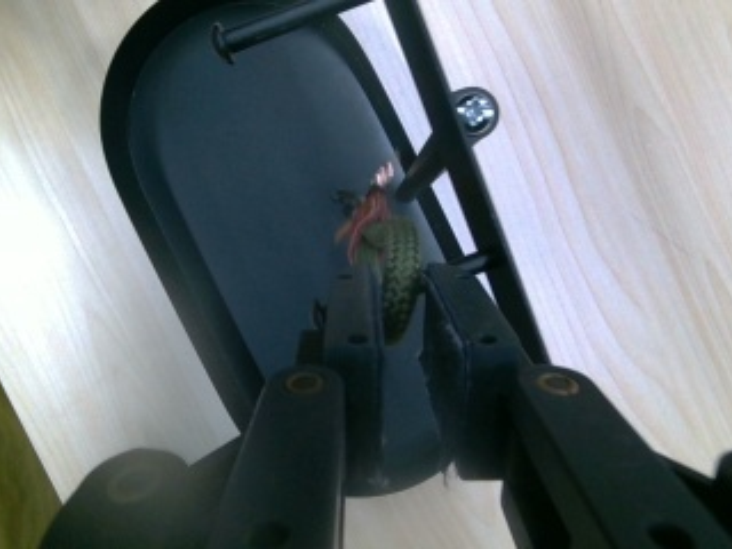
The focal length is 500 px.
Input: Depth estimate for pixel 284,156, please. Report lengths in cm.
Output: 28.9 cm
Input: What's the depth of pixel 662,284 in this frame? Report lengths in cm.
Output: 30.0 cm
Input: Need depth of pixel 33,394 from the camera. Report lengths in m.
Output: 0.303 m
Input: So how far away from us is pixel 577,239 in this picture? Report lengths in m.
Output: 0.297 m
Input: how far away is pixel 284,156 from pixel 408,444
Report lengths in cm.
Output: 18.7 cm
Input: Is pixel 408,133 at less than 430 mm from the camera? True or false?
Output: true
